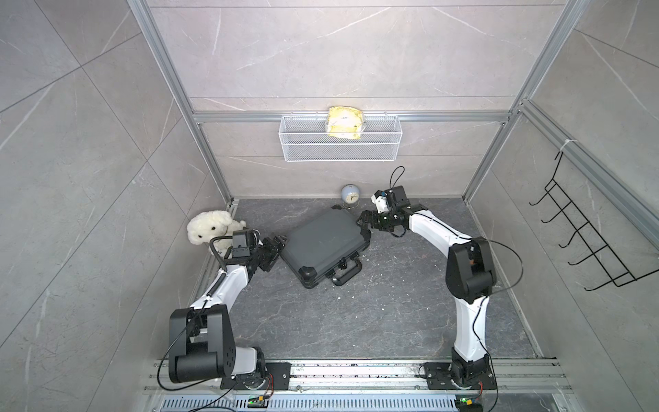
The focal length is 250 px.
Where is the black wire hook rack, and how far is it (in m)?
(557, 211), 0.754 m
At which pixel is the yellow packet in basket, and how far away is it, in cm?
(344, 122), 87.7 cm
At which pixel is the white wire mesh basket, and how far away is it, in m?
(299, 140), 0.906 m
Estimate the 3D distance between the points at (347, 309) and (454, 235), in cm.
46.7
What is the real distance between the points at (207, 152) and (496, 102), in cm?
113.9
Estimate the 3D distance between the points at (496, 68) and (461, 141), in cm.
27.5
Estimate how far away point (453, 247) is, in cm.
56.3
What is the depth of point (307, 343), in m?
0.817
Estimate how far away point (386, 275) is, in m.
0.968
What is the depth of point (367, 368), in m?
0.773
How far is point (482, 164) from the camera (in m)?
1.108
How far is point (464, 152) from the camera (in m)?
1.081
